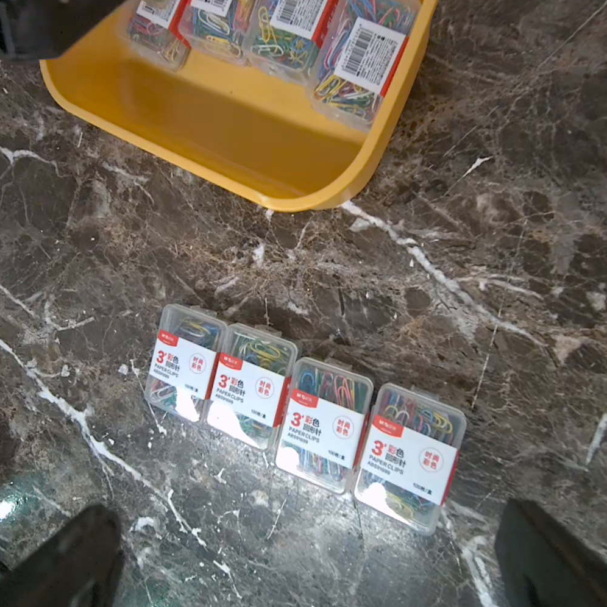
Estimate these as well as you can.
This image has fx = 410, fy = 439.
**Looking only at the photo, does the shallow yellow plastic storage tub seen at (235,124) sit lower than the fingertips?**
No

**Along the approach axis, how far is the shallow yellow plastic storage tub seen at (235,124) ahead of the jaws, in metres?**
Approx. 0.251 metres

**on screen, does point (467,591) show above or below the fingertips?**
Below

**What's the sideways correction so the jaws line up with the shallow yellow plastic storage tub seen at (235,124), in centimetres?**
Left: 5.6 centimetres

